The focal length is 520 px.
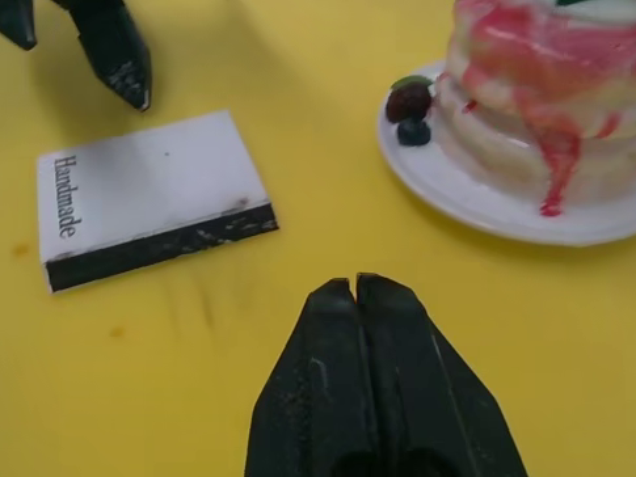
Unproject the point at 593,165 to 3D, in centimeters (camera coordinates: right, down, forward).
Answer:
(9.3, -2.5, 17.2)

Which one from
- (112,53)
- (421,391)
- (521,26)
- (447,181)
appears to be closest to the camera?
(421,391)

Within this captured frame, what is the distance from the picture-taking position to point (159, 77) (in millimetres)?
265

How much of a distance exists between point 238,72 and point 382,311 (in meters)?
0.219

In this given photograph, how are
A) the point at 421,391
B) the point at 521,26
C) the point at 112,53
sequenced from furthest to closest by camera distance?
the point at 112,53
the point at 521,26
the point at 421,391

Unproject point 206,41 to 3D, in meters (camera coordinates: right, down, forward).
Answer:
(-0.064, -0.114, 0.290)

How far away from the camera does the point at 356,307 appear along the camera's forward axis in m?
0.082

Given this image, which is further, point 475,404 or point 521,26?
point 521,26

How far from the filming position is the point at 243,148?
0.221m

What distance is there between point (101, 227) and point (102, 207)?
11 mm

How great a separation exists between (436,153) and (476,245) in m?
0.041

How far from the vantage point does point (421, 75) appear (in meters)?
0.241

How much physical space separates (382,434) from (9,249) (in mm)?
183

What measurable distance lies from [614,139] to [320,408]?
0.151 metres

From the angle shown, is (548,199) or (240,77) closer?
(548,199)

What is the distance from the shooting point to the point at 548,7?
0.159 metres

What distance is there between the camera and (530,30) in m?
0.158

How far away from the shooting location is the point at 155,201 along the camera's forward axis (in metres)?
0.201

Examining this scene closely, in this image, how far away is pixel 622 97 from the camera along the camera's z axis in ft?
0.510

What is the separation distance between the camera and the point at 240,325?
16.6 cm

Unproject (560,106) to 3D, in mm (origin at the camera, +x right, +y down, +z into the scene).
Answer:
(77, -42, 160)

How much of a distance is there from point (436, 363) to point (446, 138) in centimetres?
14.6

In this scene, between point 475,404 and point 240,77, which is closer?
point 475,404
